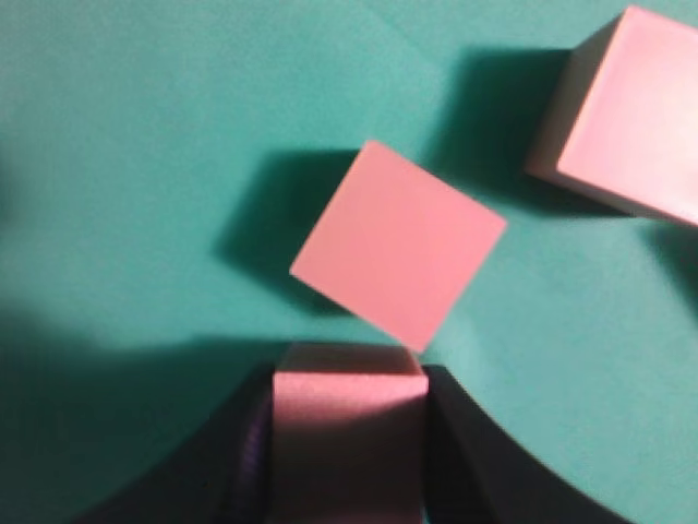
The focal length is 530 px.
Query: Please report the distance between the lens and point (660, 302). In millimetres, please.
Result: 126 millimetres
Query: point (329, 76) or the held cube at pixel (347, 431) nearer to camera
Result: The held cube at pixel (347, 431)
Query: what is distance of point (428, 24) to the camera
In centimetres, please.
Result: 12.5 centimetres
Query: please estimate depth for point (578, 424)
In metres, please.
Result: 0.131 metres
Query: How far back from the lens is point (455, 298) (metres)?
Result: 0.101 metres
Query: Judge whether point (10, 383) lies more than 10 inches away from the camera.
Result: No
